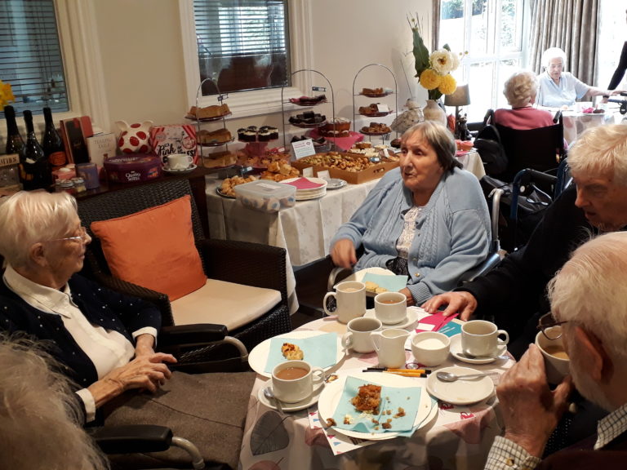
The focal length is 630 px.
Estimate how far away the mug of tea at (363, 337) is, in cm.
164.0
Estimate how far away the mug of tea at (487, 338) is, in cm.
156.5
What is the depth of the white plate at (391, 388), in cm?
140.1
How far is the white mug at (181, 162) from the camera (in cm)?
319.9
